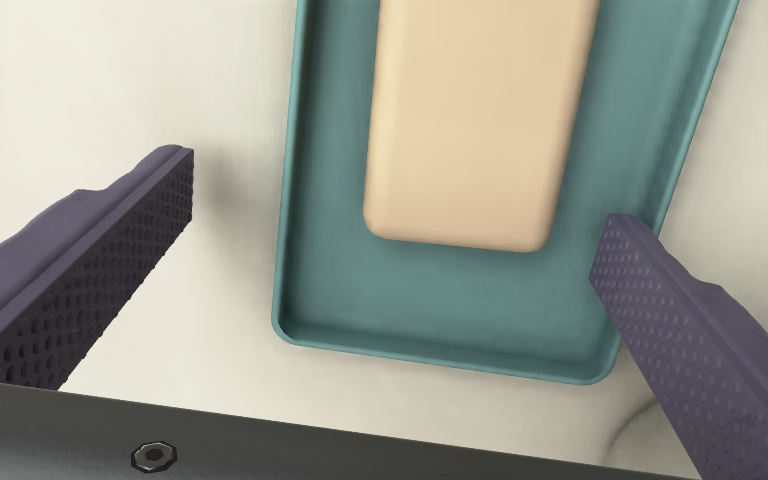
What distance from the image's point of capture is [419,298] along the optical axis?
0.24m

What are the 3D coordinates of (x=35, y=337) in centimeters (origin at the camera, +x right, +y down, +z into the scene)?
(-6.1, 1.7, 11.6)

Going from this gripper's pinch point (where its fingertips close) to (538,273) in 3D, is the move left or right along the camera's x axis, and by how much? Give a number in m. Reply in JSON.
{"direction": "right", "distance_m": 0.050}

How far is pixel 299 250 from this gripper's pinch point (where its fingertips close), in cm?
4.2

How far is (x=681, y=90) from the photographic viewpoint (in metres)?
0.20

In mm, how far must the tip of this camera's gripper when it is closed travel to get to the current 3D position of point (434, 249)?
27

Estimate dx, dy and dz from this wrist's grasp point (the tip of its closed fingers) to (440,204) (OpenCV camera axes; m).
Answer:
(0.013, -0.003, -0.011)

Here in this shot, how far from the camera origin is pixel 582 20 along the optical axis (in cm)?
17.5

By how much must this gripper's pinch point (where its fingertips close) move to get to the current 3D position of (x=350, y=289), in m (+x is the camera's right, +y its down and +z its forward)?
(-0.016, 0.025, 0.028)

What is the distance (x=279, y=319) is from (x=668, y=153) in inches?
5.39

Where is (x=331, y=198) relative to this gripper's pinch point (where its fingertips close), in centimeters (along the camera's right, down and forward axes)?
(-2.2, -0.6, 1.4)

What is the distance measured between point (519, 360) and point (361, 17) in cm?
12.9

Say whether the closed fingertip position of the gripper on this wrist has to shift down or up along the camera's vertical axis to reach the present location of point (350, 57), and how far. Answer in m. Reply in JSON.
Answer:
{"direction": "up", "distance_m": 0.049}

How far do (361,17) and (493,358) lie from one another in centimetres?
12.4

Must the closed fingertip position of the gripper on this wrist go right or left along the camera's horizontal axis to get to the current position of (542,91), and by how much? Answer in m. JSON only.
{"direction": "right", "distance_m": 0.040}

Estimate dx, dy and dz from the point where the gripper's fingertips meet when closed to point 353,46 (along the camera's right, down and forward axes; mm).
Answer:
(-14, -52, -6)

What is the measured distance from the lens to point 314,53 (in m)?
0.20

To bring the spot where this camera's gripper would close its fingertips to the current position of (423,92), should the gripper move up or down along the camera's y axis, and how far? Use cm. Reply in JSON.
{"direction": "up", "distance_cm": 3.4}

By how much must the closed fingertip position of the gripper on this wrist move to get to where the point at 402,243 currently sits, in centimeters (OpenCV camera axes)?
(0.2, 0.9, 2.0)

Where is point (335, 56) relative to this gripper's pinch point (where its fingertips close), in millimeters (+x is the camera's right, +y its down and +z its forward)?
(-19, -49, -5)
